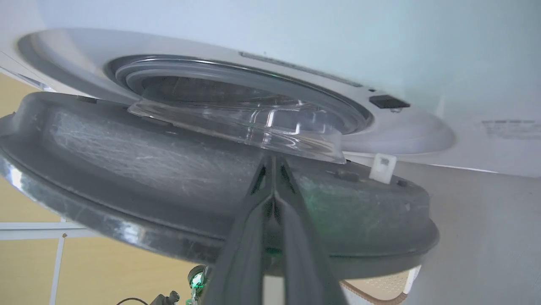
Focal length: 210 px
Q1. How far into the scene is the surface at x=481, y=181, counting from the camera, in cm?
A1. 43.8 cm

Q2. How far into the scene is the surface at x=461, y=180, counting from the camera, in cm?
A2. 46.5 cm

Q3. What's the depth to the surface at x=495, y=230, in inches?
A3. 16.1 in

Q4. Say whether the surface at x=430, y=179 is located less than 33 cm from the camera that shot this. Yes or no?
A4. No

